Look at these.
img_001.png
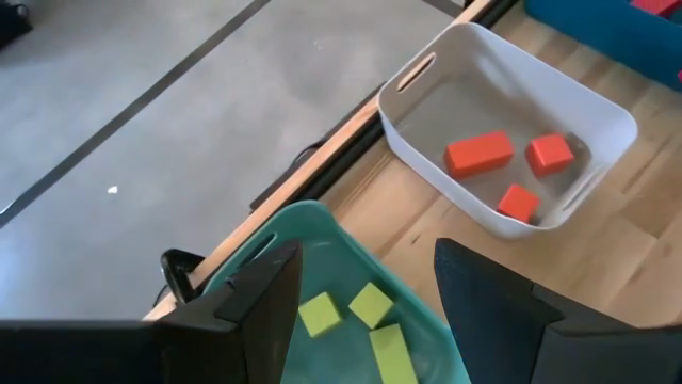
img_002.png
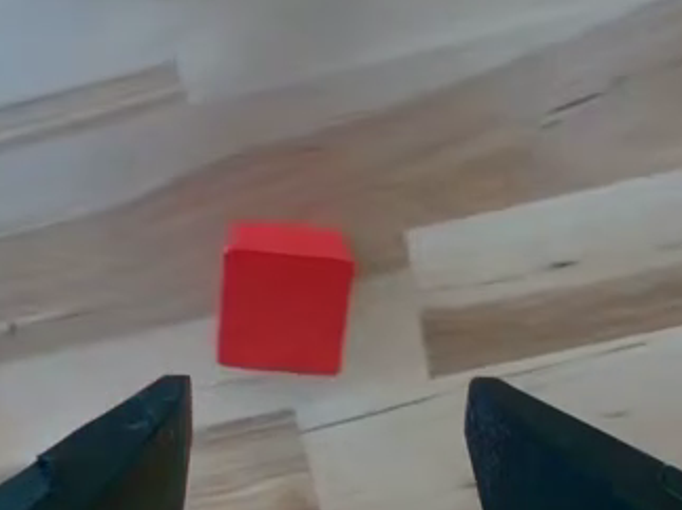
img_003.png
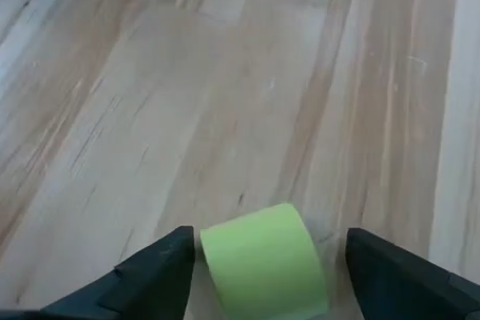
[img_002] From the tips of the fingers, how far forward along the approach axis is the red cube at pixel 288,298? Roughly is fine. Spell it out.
Fifty millimetres
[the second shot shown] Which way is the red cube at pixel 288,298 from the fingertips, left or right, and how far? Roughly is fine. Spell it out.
Eight millimetres left
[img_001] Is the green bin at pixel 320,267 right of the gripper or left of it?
Left
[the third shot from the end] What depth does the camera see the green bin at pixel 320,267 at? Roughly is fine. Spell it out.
Three hundred fifty-five millimetres
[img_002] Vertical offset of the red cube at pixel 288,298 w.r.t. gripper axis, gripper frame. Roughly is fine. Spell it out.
One millimetre up
